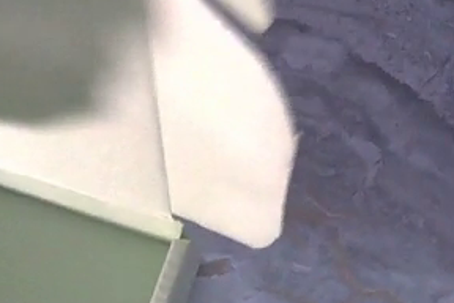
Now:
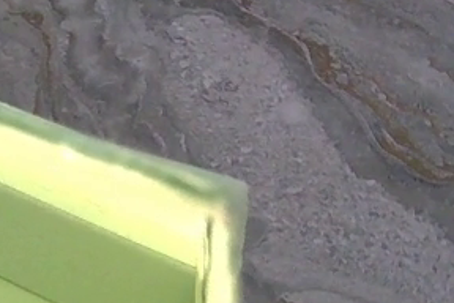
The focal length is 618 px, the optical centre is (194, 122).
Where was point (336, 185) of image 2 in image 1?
out of view
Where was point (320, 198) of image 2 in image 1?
out of view
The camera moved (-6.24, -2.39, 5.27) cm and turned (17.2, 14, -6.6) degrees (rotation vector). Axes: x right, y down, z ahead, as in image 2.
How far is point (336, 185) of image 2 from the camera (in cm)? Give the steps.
Match in image 1: out of view, so can't triangulate
Depth by eye ≈ 22.3 cm
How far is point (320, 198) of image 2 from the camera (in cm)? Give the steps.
Match in image 1: out of view, so can't triangulate
Depth by eye ≈ 21.9 cm
